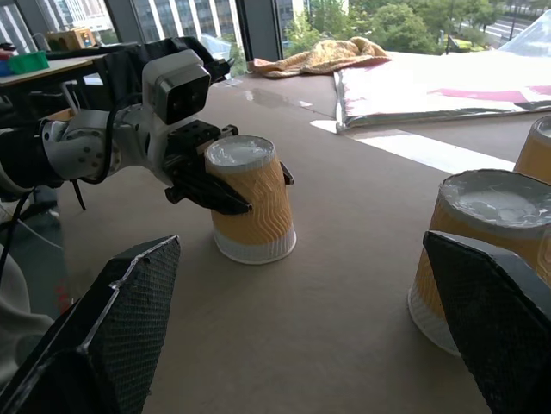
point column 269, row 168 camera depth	23.5 centimetres.
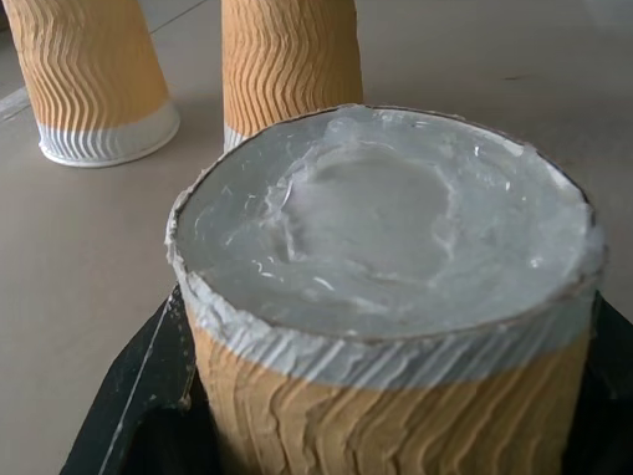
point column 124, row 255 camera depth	18.5 centimetres.
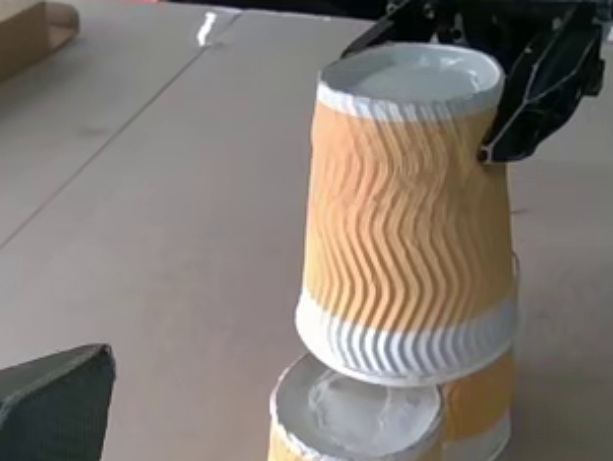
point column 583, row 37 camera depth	25.9 centimetres.
